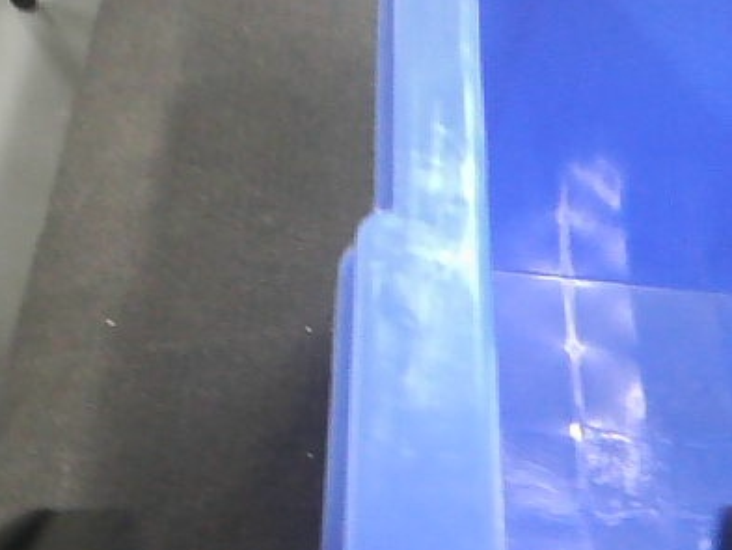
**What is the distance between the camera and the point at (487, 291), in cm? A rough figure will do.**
15 centimeters.

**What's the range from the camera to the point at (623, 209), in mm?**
308 millimeters.

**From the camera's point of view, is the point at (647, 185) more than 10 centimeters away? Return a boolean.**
True

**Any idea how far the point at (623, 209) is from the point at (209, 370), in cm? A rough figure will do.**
15 centimeters.

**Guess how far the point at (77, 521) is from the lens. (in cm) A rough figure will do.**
10 centimeters.

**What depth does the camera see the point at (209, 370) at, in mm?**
326 millimeters.

